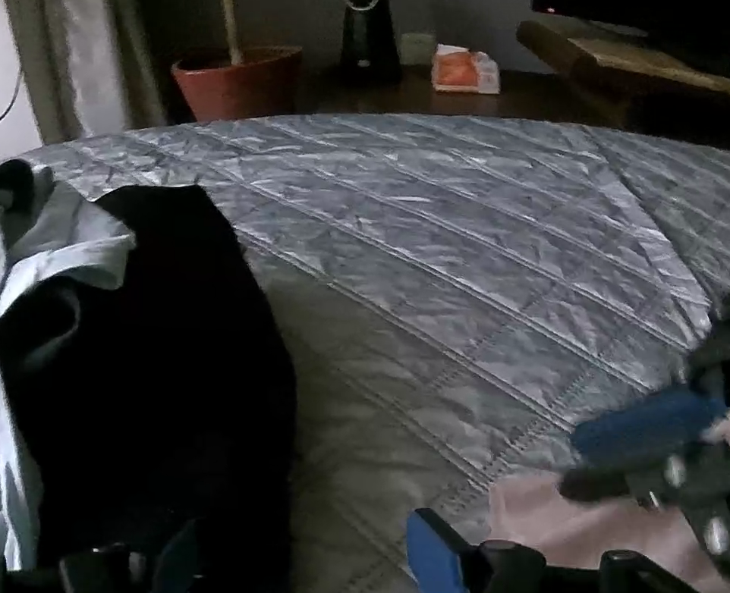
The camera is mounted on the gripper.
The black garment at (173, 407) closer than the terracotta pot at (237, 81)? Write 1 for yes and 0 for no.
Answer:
1
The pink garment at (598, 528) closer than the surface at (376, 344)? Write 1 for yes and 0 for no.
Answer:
1
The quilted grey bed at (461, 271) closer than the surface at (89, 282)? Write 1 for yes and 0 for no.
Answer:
0
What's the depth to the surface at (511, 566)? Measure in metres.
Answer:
about 0.09 metres
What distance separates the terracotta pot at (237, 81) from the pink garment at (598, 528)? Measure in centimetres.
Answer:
about 98 centimetres
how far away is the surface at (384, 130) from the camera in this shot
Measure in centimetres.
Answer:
about 54 centimetres
